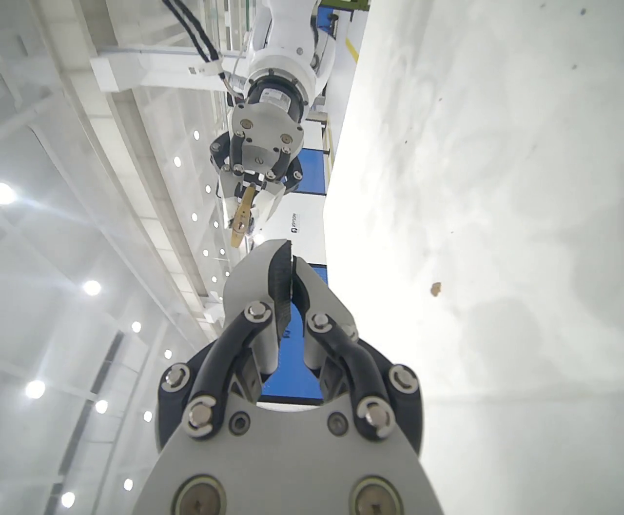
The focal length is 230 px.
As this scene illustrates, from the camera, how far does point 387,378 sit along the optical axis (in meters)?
0.07

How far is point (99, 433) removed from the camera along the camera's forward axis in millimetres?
3228

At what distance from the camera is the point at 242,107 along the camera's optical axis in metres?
0.22

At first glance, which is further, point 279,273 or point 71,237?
point 71,237

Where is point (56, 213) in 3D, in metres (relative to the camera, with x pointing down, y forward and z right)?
(-0.587, 2.713, -2.986)

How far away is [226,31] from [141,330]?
19.097 feet

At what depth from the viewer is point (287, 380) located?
6.642 feet

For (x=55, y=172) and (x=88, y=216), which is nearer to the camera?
(x=55, y=172)

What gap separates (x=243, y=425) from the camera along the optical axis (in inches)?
2.35

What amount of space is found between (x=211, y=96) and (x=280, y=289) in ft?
20.60

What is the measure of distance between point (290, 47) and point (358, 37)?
3.96 m

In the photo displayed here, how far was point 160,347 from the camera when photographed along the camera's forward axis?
15.121 ft

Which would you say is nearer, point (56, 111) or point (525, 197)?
point (525, 197)

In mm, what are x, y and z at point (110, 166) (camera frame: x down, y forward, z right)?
(-1423, 3369, -2789)

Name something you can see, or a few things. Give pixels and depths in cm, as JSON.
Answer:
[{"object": "wooden clothespin", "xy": [240, 220], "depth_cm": 18.9}]

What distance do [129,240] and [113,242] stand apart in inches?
12.28

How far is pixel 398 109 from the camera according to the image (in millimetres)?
287

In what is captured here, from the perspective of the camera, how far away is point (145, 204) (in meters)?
3.86
